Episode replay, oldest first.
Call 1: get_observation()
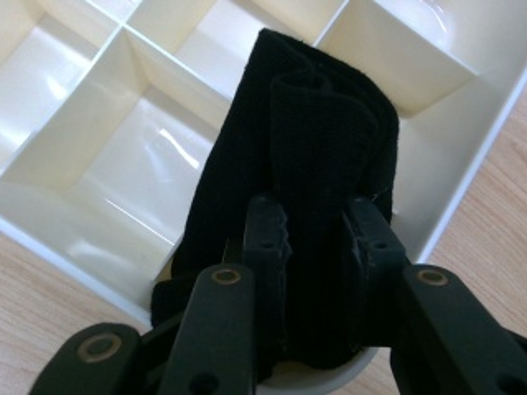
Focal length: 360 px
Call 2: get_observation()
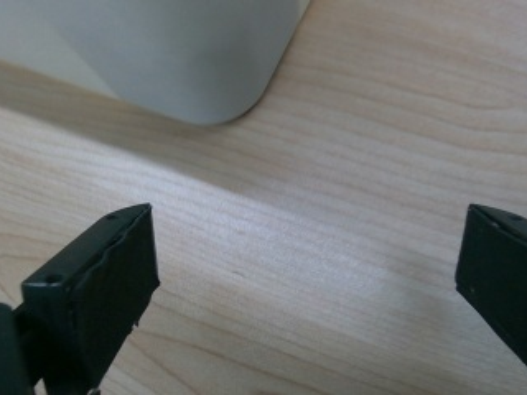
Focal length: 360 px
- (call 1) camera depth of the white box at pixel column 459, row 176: 10.1 cm
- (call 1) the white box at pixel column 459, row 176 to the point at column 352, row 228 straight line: 4.2 cm
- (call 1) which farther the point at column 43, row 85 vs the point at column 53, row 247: the point at column 43, row 85
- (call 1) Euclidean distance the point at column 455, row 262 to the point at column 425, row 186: 8.1 cm
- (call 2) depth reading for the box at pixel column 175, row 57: 10.4 cm
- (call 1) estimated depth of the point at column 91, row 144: 15.2 cm
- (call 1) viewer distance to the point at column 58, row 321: 15.7 cm
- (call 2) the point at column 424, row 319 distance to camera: 11.6 cm
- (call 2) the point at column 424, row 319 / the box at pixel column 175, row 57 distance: 11.3 cm
